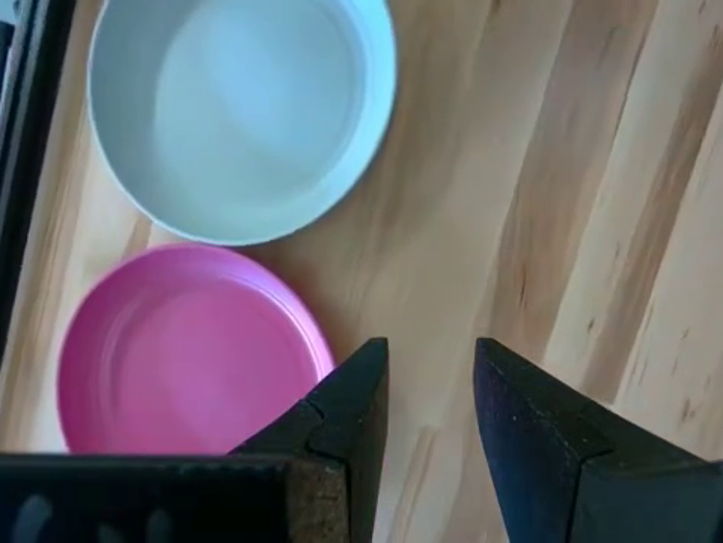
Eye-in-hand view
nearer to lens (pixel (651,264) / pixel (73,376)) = pixel (651,264)
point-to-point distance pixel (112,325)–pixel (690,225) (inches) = 14.1
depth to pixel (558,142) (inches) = 10.6
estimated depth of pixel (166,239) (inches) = 13.3
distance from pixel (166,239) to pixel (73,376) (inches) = 4.3
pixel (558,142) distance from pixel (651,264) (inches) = 3.4
